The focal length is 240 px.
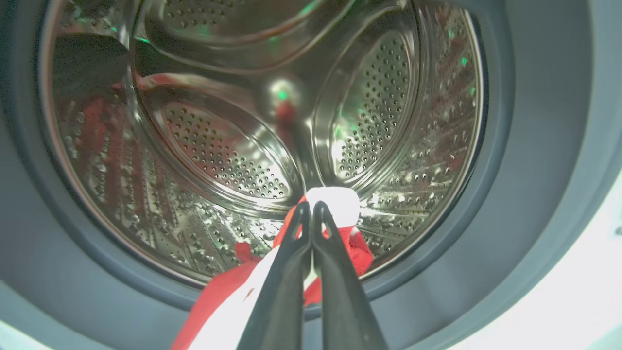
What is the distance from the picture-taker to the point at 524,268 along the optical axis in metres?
0.129

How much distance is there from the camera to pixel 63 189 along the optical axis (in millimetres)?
153

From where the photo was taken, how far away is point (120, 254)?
0.189 meters

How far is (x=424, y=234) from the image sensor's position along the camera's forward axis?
0.222 meters

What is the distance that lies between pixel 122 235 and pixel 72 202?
0.173ft

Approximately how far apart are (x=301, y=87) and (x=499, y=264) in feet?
1.013

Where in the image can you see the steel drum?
(218, 156)

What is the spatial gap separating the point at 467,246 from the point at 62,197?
285 millimetres

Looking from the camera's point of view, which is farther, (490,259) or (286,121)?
(286,121)

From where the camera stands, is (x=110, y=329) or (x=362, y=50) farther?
(x=362, y=50)

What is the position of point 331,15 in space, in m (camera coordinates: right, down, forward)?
(0.026, -0.191, 0.289)

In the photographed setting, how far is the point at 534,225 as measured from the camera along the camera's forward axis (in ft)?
0.400

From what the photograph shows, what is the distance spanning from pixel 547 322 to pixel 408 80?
0.271m

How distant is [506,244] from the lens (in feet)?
0.458

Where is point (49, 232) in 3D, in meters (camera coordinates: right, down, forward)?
(-0.163, 0.039, 0.138)

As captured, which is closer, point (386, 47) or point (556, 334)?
point (556, 334)

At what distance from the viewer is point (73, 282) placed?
14.5 centimetres

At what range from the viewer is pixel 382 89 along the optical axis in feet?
1.098
